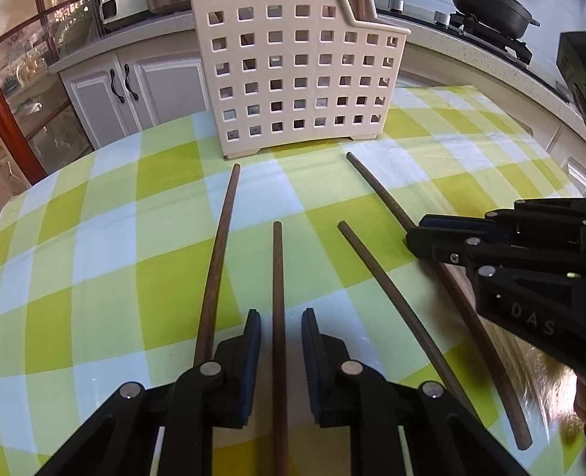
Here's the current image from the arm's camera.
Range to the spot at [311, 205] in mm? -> Approximately 174 mm.
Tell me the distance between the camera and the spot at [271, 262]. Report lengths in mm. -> Approximately 149 mm.
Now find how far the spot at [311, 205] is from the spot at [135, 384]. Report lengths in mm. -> Approximately 143 mm.
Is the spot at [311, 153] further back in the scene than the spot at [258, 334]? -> Yes.
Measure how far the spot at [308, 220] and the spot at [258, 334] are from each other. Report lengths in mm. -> Approximately 82 mm.
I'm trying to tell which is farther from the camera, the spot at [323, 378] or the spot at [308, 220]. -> The spot at [308, 220].
